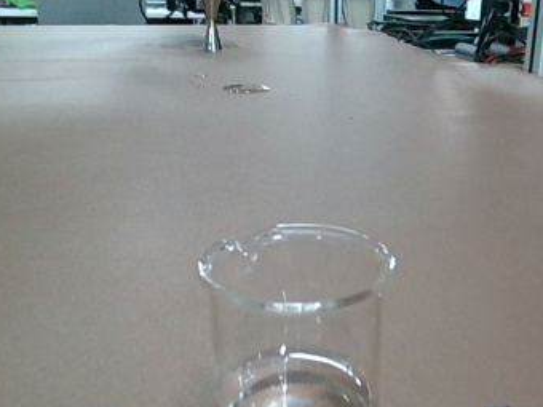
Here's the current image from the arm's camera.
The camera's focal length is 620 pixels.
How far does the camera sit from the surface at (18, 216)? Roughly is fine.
0.37m

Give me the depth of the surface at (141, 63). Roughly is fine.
1.00m

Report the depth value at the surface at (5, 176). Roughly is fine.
0.44m

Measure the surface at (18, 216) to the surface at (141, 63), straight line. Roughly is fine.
0.68m

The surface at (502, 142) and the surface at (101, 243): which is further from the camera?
the surface at (502, 142)

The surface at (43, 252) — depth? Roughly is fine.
0.32m

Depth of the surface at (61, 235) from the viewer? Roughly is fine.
0.34m

